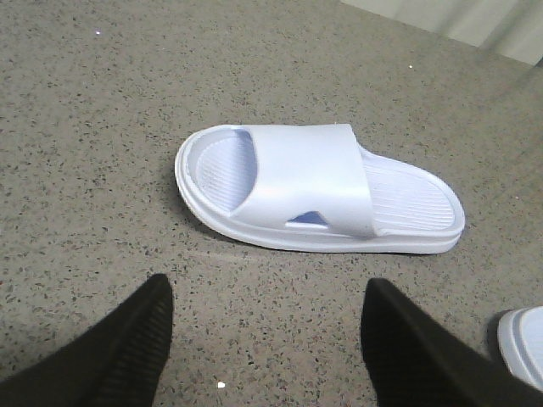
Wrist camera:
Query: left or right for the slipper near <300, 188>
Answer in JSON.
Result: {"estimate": "right"}
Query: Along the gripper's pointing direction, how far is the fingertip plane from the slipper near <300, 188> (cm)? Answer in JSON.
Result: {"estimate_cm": 15.7}
